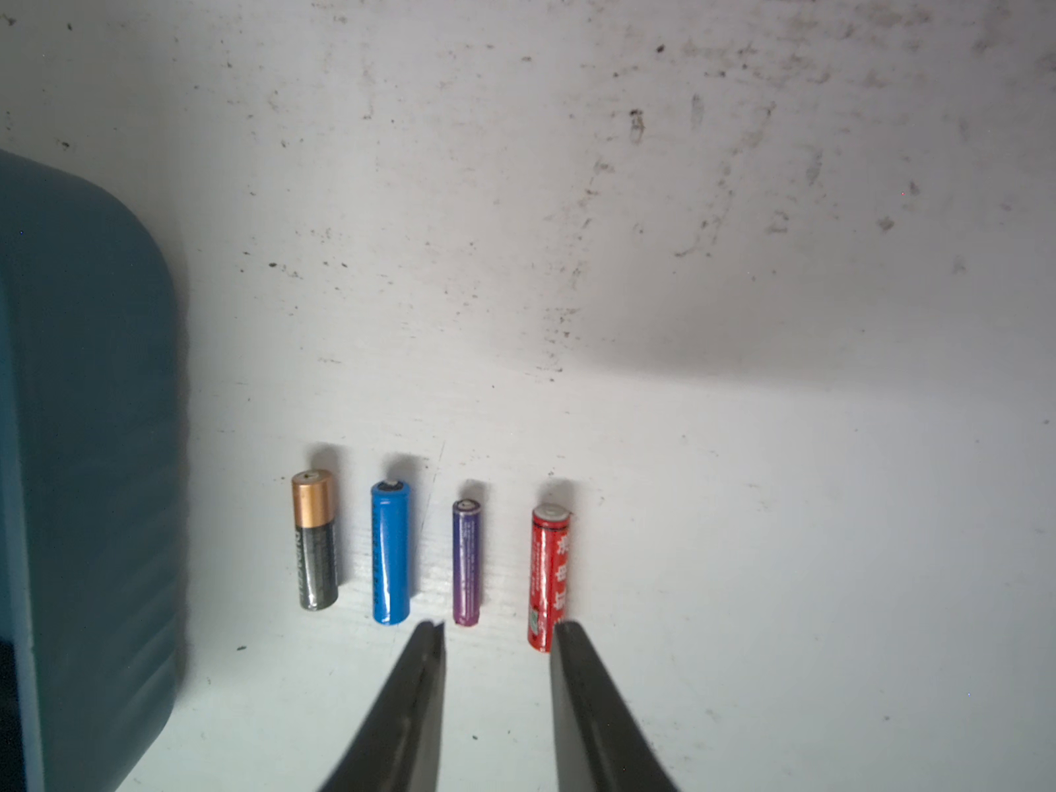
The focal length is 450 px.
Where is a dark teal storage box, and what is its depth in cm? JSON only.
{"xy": [39, 455], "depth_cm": 10.6}
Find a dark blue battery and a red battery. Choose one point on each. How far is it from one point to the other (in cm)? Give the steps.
Dark blue battery: at (391, 493), depth: about 15.5 cm
Red battery: at (549, 534), depth: about 14.9 cm
Gap across the image: about 5.6 cm
Depth gap = 15.5 - 14.9 = 0.6 cm
Distance = sqrt(gap across the image^2 + depth gap^2) = sqrt(5.6^2 + 0.6^2) = 5.6 cm
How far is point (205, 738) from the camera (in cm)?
20.0
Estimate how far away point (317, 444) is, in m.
0.166
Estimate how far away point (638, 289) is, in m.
0.144
